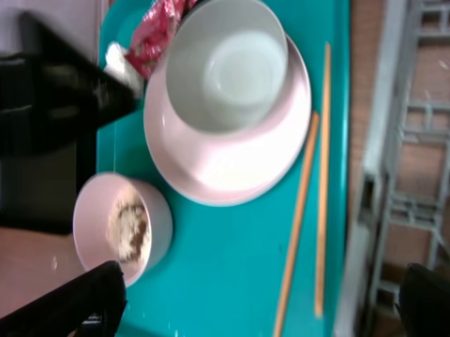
Input: Would a gripper starting at the right edge of the image have less or more risk of hitting the white bowl @ (104, 187) than one at the left edge?
1) more 2) less
Output: 2) less
Input: Measuring sideways from the chopstick @ (312, 136), which edge of the frame, left or right, could a ruler reach only in the longest distance?
1) right 2) left
Output: 2) left
Input: If this photo were mirrored horizontally, on which side of the chopstick @ (312, 136) would the gripper appear, right or left?
1) right 2) left
Output: 1) right
